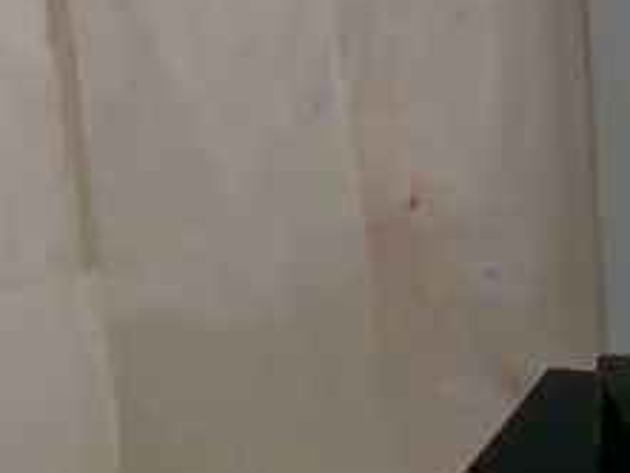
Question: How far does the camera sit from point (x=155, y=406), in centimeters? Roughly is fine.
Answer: approximately 17 centimeters

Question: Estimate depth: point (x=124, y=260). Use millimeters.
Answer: approximately 171 millimeters

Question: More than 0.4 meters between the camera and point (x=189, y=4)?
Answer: no

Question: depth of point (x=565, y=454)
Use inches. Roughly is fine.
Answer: approximately 3 inches

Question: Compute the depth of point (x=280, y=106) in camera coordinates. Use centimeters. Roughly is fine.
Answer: approximately 17 centimeters

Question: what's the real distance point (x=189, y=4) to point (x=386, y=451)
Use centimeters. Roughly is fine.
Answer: approximately 9 centimeters

